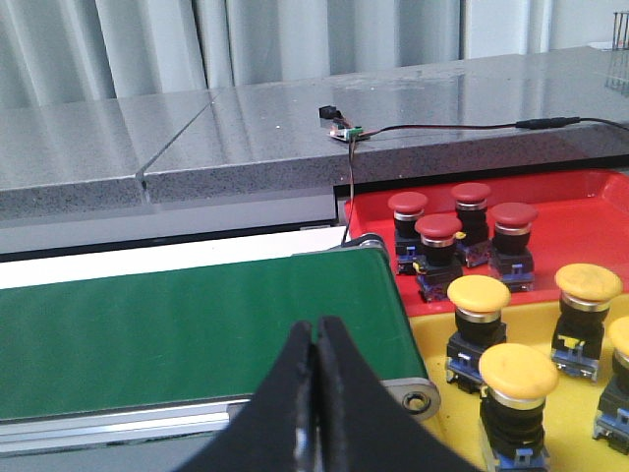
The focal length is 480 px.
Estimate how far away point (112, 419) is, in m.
0.27
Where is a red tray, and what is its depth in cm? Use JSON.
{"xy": [582, 223], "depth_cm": 53.4}
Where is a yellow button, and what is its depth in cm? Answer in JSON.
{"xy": [514, 369], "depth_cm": 25.4}
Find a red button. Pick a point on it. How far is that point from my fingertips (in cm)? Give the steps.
Where the fingertips would meet: at (323, 357), depth ≈ 11.7 cm
Red button: at (437, 226), depth ≈ 40.1 cm
Forward = object depth - fingertip depth = 40.1 - 11.7 = 28.4 cm
Right of the fingertips ≈ 10.2 cm
Down from the fingertips ≈ -3.0 cm
Total distance = sqrt(forward^2 + right^2 + down^2) = sqrt(28.4^2 + 10.2^2 + (-3.0)^2) = 30.3 cm
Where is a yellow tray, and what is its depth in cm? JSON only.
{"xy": [571, 405], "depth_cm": 31.9}
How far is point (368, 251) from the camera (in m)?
0.39
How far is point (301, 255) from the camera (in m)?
0.40
